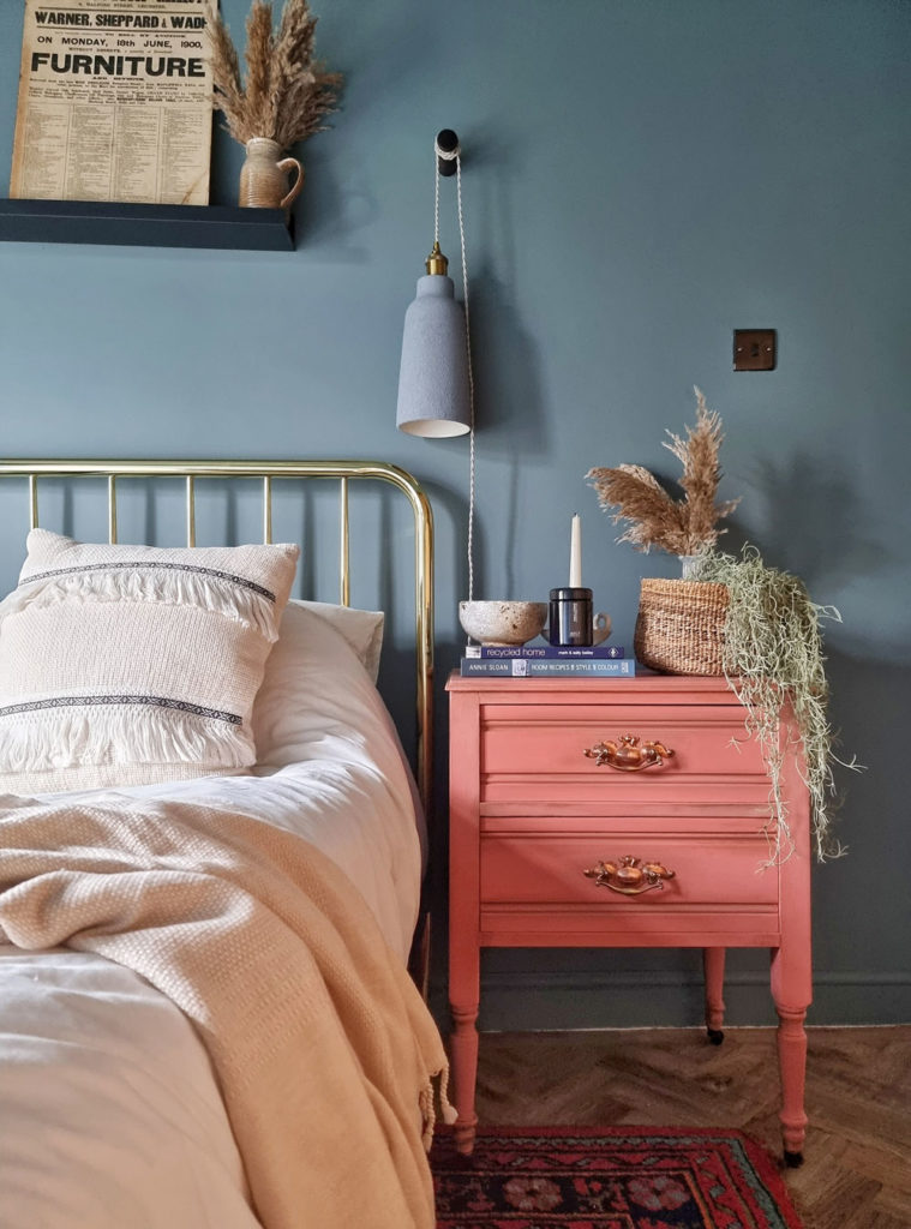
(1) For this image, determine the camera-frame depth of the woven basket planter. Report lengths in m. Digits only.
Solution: 1.89
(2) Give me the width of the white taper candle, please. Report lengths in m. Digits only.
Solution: 0.02
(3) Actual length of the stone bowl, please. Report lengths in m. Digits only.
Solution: 0.15
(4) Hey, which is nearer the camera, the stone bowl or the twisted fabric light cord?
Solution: stone bowl
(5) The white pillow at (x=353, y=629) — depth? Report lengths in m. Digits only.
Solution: 2.08
